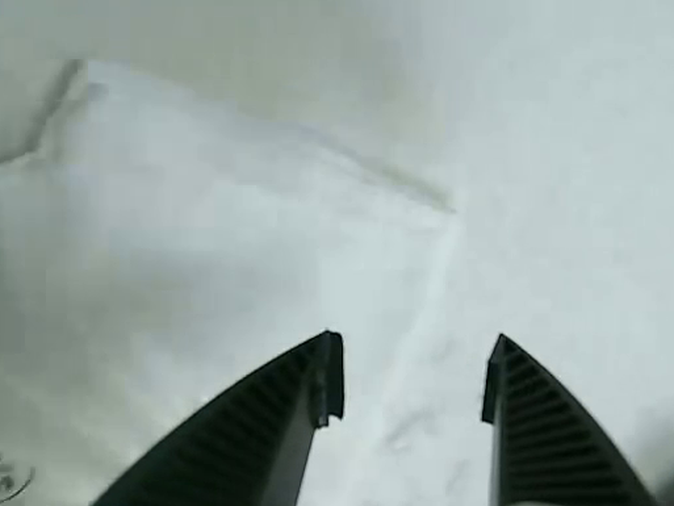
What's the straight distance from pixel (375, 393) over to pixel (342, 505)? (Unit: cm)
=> The estimated distance from pixel (342, 505) to pixel (375, 393) is 4.2 centimeters.
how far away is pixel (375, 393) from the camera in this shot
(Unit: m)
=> Seen from the camera, pixel (375, 393) lies at a depth of 0.190 meters.
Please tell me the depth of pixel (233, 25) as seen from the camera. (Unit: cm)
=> In this image, the depth of pixel (233, 25) is roughly 16.4 centimeters.
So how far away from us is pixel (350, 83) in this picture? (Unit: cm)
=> Pixel (350, 83) appears at a camera distance of 16.9 centimeters.
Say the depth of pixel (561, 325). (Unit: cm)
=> Pixel (561, 325) sits 18.9 centimeters from the camera.
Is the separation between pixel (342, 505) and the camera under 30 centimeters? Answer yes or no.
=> yes
